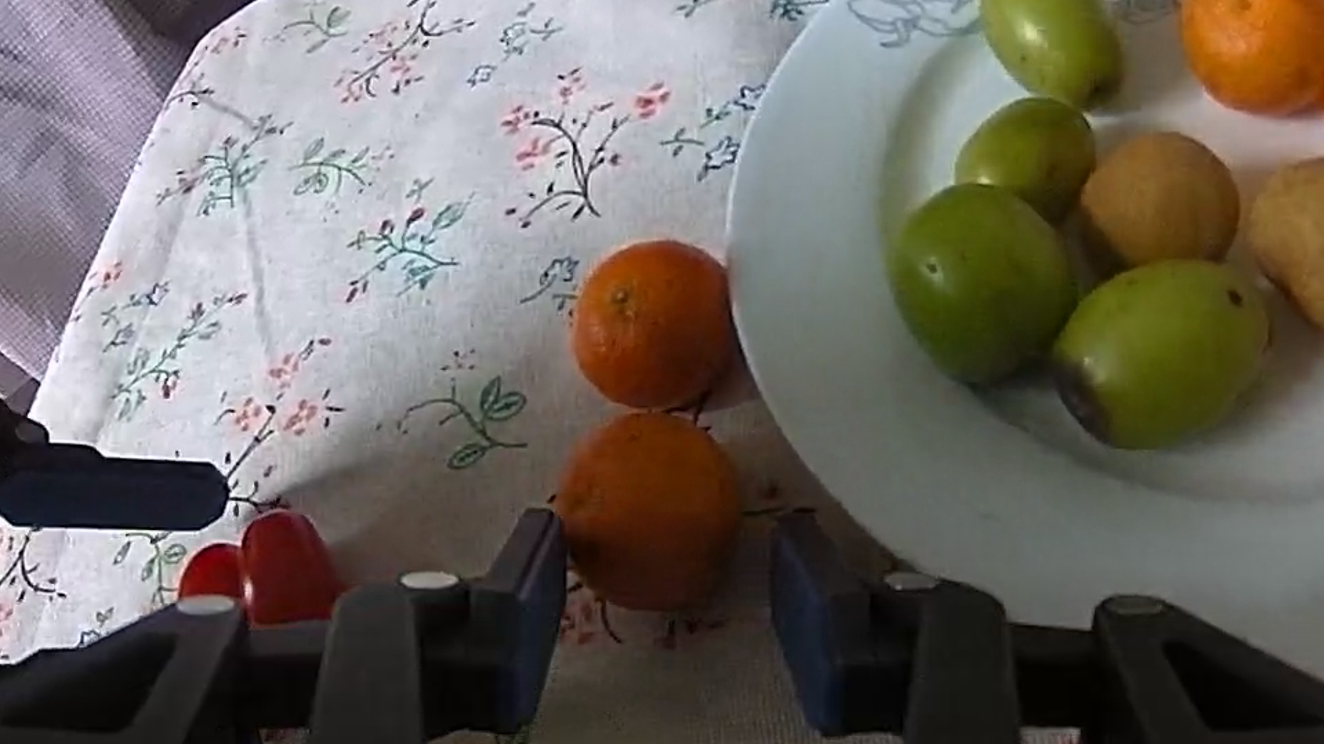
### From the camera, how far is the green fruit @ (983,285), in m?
Relative to the camera, the green fruit @ (983,285) sits at a depth of 0.156 meters.

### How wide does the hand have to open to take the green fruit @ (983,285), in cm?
To fit around the green fruit @ (983,285), the fingers should spread 2.8 centimeters.

